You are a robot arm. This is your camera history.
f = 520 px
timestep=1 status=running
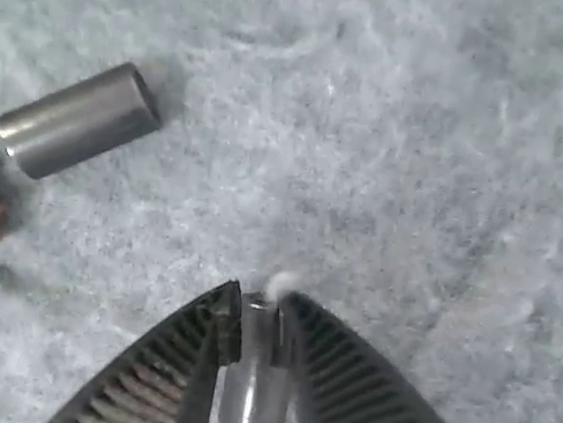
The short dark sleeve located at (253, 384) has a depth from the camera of 12.5cm.
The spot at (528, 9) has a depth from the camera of 14.6cm.
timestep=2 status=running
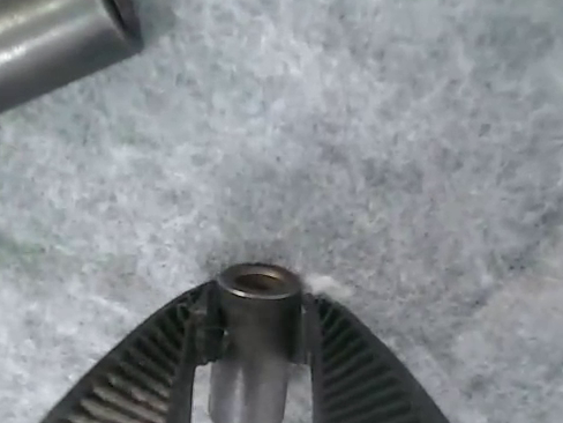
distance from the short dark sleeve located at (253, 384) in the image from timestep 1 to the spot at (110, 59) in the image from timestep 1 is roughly 9.4cm
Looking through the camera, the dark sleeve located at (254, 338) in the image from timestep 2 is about 11.0cm away.
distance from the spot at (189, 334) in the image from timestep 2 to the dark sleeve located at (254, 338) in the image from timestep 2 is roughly 1.5cm
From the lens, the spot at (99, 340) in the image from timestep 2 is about 12.8cm away.
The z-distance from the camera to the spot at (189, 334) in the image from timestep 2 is 10.3cm.
